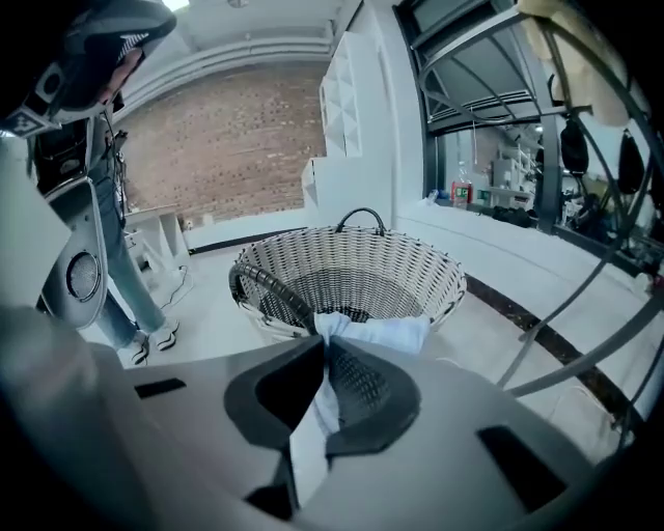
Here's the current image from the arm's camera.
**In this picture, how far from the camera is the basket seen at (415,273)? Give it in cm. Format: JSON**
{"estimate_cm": 34.7}

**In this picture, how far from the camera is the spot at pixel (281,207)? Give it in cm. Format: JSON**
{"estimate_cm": 207.4}

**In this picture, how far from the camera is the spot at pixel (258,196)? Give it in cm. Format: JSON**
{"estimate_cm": 194.0}

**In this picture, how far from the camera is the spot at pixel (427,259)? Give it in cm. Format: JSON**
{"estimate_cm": 31.2}

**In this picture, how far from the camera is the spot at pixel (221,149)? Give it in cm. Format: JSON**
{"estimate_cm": 156.6}

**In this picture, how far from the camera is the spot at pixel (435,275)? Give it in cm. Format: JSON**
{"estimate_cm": 29.3}

